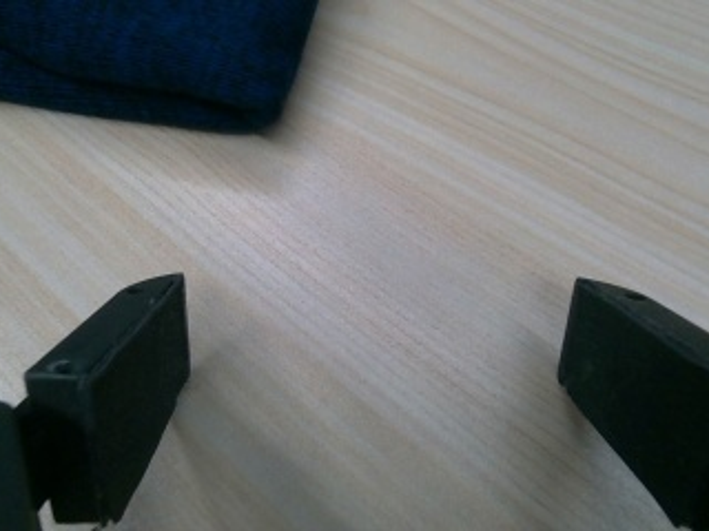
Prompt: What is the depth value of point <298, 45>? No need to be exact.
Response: 14cm

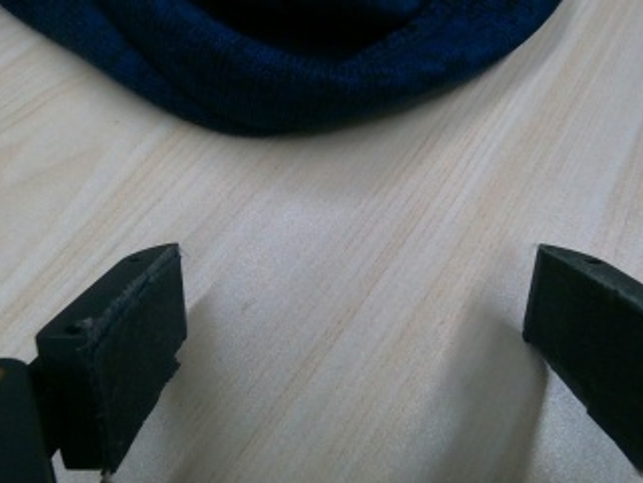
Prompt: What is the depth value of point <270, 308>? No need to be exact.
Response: 11cm

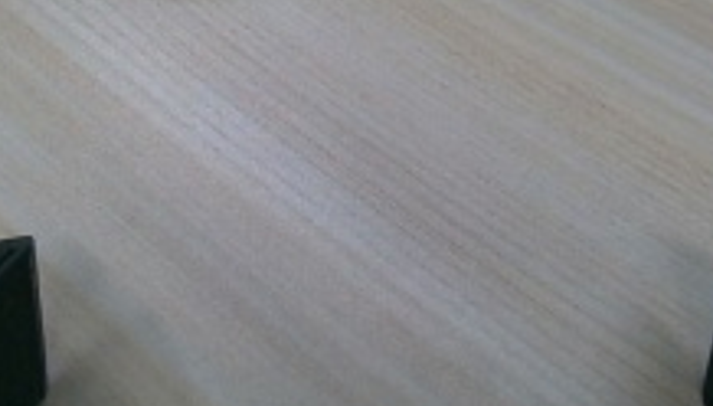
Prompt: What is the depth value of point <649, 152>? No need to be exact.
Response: 12cm

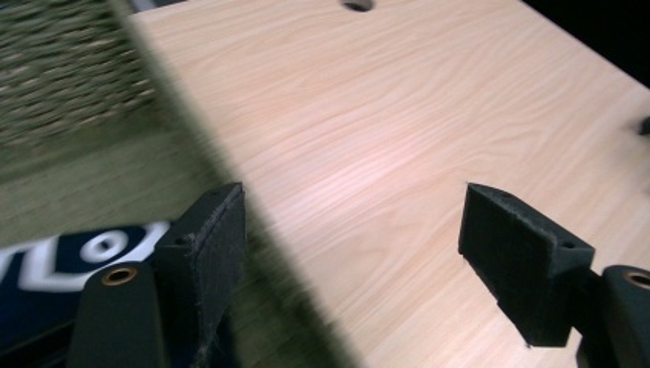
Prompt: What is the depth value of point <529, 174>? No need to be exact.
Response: 33cm

